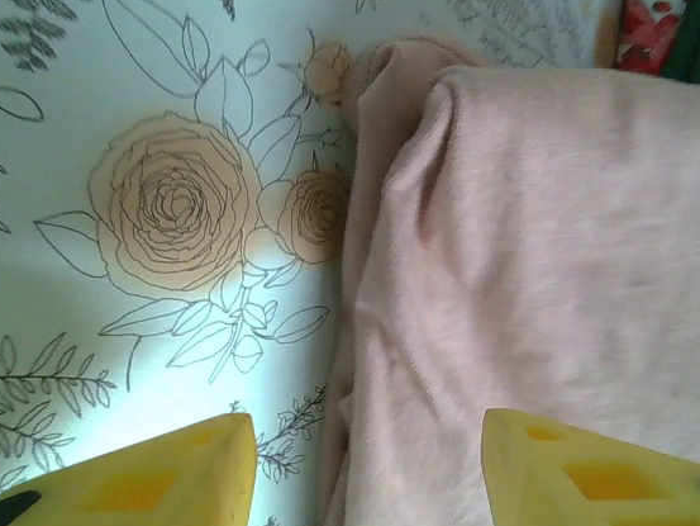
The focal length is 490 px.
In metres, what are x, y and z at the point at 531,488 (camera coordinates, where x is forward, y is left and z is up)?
(0.069, -0.026, -0.032)

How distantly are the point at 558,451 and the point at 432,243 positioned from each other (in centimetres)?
5.9

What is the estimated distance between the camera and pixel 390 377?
13.0 cm

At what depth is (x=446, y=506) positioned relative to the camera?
145 mm

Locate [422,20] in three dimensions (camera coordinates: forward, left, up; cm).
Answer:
(16.2, -2.4, 8.1)

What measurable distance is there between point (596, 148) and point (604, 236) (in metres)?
0.023

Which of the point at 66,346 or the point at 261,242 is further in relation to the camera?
the point at 261,242

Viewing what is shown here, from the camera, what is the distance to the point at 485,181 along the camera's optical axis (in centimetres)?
11.4

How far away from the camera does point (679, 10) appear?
0.280m

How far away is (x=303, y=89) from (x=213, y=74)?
2.7 centimetres

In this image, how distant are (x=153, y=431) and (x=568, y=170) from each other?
4.48 inches

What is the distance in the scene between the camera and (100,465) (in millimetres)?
72

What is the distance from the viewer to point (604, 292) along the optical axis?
0.130m

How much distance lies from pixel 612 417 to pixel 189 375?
116 mm

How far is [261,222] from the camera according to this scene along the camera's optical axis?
12.6 cm

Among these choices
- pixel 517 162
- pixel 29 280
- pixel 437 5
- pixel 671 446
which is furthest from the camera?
pixel 437 5

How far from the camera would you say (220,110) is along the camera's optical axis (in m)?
0.113

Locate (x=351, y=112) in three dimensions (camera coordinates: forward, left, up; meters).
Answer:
(0.142, 0.000, 0.044)

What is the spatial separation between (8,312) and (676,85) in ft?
0.521

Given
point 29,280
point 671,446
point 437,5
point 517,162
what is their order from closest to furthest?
point 29,280, point 517,162, point 671,446, point 437,5

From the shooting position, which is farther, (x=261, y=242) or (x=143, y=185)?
(x=261, y=242)

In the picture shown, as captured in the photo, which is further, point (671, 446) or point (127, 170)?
point (671, 446)

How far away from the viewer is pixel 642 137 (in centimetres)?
11.7
